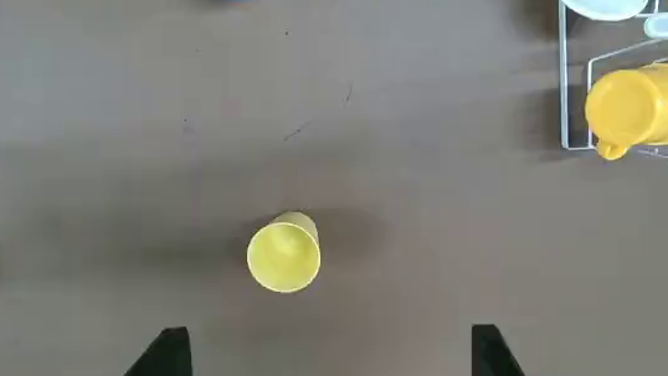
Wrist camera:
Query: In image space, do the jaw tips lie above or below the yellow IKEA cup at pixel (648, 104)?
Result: In the image, the jaw tips are below the yellow IKEA cup at pixel (648, 104).
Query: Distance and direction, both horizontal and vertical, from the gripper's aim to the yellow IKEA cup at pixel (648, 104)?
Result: That's 24.4 centimetres to the right and 7.2 centimetres up.
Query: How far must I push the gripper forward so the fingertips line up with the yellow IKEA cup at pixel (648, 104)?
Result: The yellow IKEA cup at pixel (648, 104) is 24.9 centimetres ahead.
